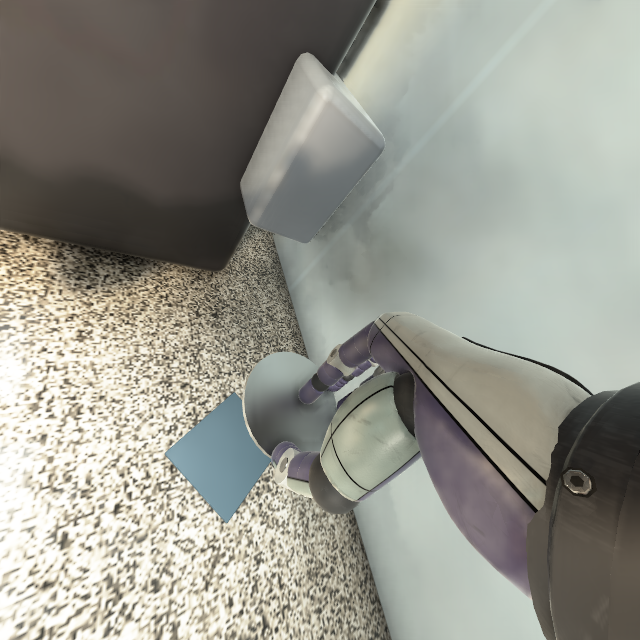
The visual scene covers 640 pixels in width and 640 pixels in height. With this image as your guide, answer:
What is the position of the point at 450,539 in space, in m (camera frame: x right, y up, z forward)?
(0.123, -0.207, 0.226)

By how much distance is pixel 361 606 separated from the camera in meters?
0.263

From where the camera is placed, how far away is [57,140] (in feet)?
0.614

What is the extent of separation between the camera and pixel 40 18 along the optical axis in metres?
0.141

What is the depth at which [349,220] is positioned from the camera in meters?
0.353

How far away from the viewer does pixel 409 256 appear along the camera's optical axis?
278 mm

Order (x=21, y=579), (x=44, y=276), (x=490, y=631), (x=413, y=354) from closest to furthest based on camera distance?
(x=413, y=354)
(x=21, y=579)
(x=490, y=631)
(x=44, y=276)

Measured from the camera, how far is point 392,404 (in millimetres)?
76

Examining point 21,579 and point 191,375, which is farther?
point 191,375

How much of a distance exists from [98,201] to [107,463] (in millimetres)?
240

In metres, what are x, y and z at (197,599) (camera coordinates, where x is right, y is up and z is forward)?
(-0.099, -0.226, 0.194)

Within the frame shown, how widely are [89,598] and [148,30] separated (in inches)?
15.04

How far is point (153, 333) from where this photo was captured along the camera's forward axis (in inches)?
10.87

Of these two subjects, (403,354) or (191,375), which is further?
(191,375)

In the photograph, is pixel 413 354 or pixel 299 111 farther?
pixel 299 111

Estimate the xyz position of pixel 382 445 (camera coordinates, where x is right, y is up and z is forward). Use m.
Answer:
(0.020, -0.039, 0.075)

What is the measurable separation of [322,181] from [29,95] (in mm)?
210

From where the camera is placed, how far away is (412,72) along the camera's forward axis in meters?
0.292

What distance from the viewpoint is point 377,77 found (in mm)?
333

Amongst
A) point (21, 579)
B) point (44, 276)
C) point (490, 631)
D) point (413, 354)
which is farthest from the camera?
point (44, 276)

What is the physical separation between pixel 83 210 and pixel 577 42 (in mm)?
448

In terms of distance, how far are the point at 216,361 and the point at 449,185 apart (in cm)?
33.4

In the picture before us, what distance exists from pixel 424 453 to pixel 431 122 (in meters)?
0.344
